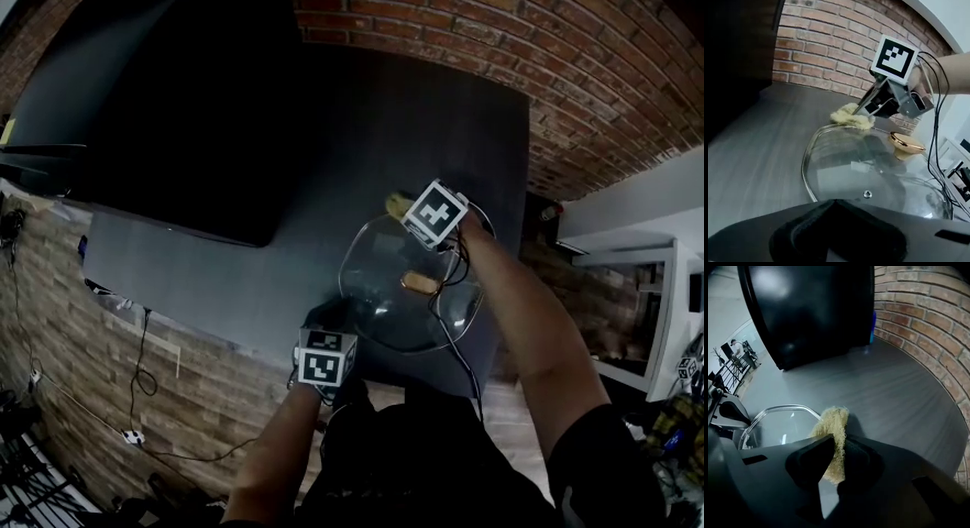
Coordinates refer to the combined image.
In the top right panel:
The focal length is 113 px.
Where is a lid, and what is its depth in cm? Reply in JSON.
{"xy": [870, 169], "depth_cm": 18.9}
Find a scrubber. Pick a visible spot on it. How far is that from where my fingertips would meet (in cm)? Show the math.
Where the fingertips would meet: pixel (841, 196), depth ≈ 11.0 cm
Scrubber: pixel (849, 117), depth ≈ 25.8 cm
Forward = object depth - fingertip depth = 25.8 - 11.0 = 14.8 cm
Right of the fingertips ≈ 2.9 cm
Down from the fingertips ≈ -11.5 cm
Distance = √(forward² + right² + down²) = √(14.8² + 2.9² + (-11.5)²) = 19.0 cm
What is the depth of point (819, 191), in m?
0.134
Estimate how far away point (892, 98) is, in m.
0.199
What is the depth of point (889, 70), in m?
0.151
